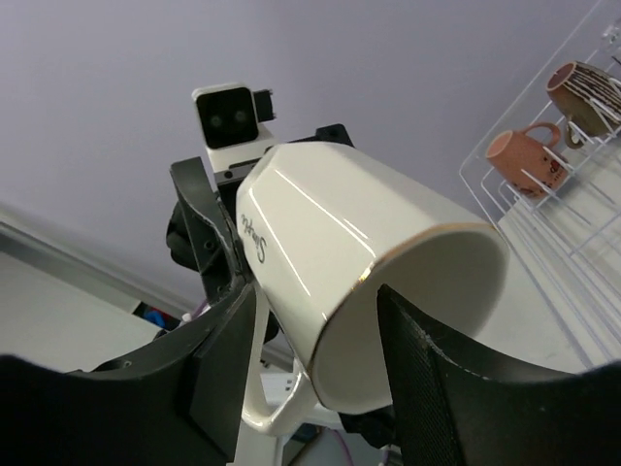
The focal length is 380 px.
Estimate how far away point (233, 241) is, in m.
0.192
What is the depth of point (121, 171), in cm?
66.1
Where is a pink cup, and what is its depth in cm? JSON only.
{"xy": [524, 155], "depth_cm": 49.0}
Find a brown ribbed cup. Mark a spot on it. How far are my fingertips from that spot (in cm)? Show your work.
Where the fingertips would meet: pixel (314, 285), depth ~ 14.9 cm
Brown ribbed cup: pixel (587, 88), depth ~ 44.2 cm
Ahead = object depth - fingertip depth = 44.2 - 14.9 = 29.3 cm
Right of the fingertips ~ 31.7 cm
Down from the fingertips ~ -19.4 cm
Straight-line distance = sqrt(ahead**2 + right**2 + down**2) = sqrt(29.3**2 + 31.7**2 + (-19.4)**2) = 47.3 cm
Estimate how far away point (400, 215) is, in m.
0.120
